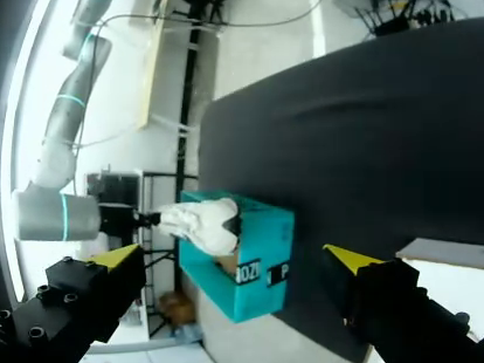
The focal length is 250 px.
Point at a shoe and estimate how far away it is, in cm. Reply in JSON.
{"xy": [208, 225], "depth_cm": 40.0}
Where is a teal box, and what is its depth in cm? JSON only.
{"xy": [255, 295], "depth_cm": 53.0}
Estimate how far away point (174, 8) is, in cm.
301.3
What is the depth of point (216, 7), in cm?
265.5
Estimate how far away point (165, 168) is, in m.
3.249
